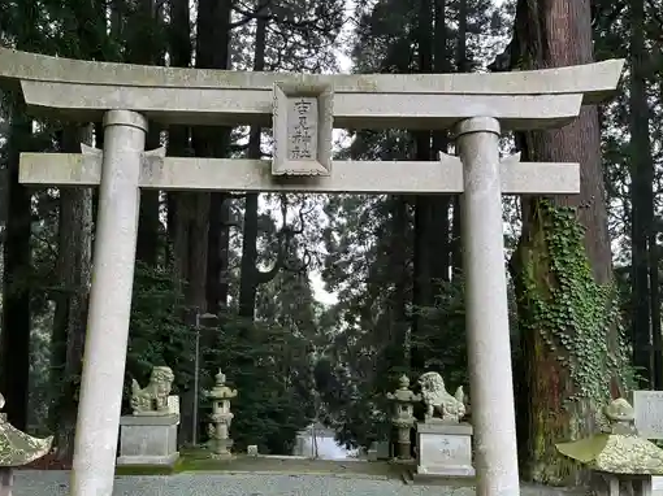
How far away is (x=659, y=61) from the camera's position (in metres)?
9.62

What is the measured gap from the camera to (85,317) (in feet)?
29.7

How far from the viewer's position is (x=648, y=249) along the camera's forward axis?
16656 mm

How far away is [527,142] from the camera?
867cm

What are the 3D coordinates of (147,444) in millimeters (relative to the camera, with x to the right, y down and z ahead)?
(-2300, 2464, 7840)

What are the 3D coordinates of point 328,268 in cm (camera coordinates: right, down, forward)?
(-12, 66, 2071)

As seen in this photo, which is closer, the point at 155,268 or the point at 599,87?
the point at 599,87

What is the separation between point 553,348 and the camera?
7.87 meters

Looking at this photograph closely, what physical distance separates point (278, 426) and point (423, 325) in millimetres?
3861

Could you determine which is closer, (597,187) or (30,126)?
(597,187)

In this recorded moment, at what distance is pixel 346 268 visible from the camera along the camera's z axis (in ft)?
68.1

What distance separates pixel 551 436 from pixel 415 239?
763cm

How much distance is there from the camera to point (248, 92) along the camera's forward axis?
539cm

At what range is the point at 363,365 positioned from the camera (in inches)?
822

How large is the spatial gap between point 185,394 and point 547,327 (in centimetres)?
648

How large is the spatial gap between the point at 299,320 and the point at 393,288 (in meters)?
5.32

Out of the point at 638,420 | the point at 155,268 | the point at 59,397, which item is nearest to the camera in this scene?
the point at 638,420

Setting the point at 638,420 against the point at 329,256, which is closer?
the point at 638,420

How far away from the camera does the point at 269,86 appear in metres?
5.41

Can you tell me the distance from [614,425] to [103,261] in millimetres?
3779

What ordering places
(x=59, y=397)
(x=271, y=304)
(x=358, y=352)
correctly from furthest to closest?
(x=271, y=304), (x=358, y=352), (x=59, y=397)

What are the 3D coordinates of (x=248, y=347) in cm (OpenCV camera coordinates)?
(-172, 207, 1327)

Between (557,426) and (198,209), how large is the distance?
27.3ft
